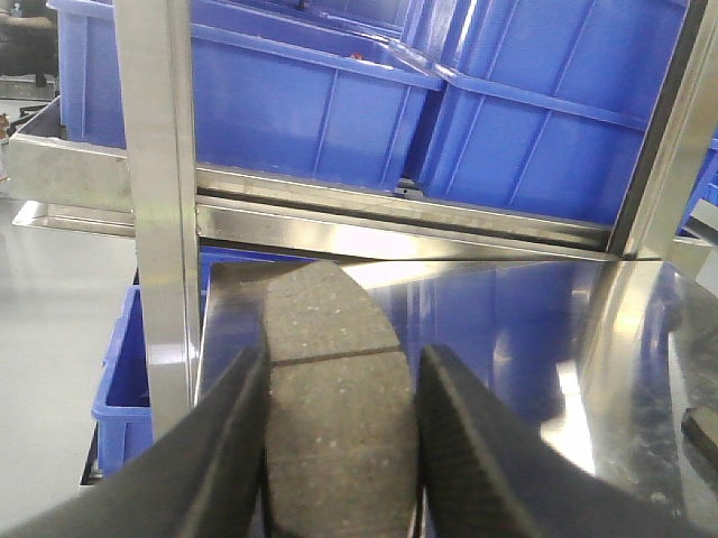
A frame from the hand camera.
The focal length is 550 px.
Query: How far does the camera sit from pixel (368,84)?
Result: 70.9 cm
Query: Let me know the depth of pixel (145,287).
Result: 61.8 cm
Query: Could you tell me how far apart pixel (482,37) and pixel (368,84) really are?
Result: 15.0 cm
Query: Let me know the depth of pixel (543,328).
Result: 57.5 cm
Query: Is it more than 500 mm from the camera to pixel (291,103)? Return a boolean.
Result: true
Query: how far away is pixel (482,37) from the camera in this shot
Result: 67.8 cm
